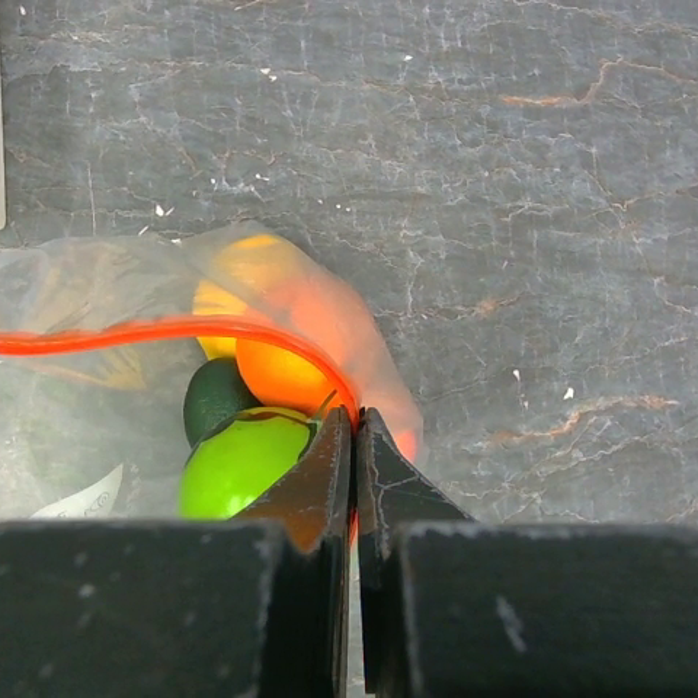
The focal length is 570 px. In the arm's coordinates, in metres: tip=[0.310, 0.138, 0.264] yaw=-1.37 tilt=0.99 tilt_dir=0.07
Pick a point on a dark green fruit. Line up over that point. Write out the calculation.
Dark green fruit: at (218, 393)
Spot straight below the gripper: (298, 408)
Offset right in the picture ≈ -0.041 m
Offset up in the picture ≈ 0.008 m
Picture right, in the arm's axes = (cos(yaw), sin(yaw)) = (cos(-1.37), sin(-1.37)) = (0.199, -0.980)
Picture up, in the arm's axes = (-sin(yaw), cos(yaw)) = (0.980, 0.199)
Move = offset right * picture right + offset up * picture up = -0.041 * (0.199, -0.980) + 0.008 * (0.980, 0.199) = (0.000, 0.042) m
Goal = tip + move = (0.310, 0.138) + (0.000, 0.042) = (0.310, 0.180) m
Distance to move = sqrt(0.000^2 + 0.042^2) = 0.042 m
Lined up before the move (within 0.02 m)? 0.042 >= 0.02, so no
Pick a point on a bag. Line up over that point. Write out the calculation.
Bag: at (50, 316)
Spot straight below the gripper: (298, 408)
Offset right in the picture ≈ -0.154 m
Offset up in the picture ≈ 0.059 m
Picture right, in the arm's axes = (cos(yaw), sin(yaw)) = (cos(-1.37), sin(-1.37)) = (0.199, -0.980)
Picture up, in the arm's axes = (-sin(yaw), cos(yaw)) = (0.980, 0.199)
Move = offset right * picture right + offset up * picture up = -0.154 * (0.199, -0.980) + 0.059 * (0.980, 0.199) = (0.027, 0.163) m
Goal = tip + move = (0.310, 0.138) + (0.027, 0.163) = (0.337, 0.301) m
Distance to move = sqrt(0.027^2 + 0.163^2) = 0.165 m
Lined up before the move (within 0.02 m)? 0.165 >= 0.02, so no
